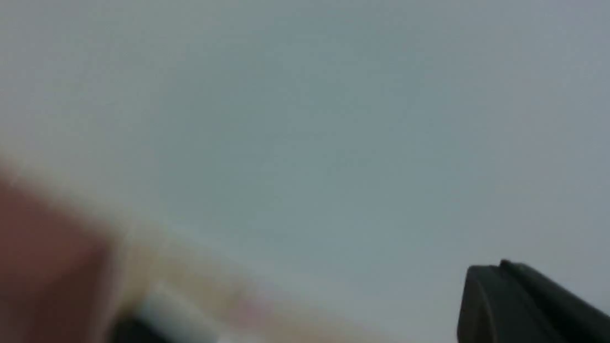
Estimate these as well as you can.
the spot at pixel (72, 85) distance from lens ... 55.1 cm
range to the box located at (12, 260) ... 46.4 cm
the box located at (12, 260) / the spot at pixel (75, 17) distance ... 24.8 cm
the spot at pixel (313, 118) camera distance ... 60.9 cm
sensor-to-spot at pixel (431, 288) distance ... 79.4 cm
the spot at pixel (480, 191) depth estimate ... 69.6 cm
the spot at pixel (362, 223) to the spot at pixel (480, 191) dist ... 16.8 cm
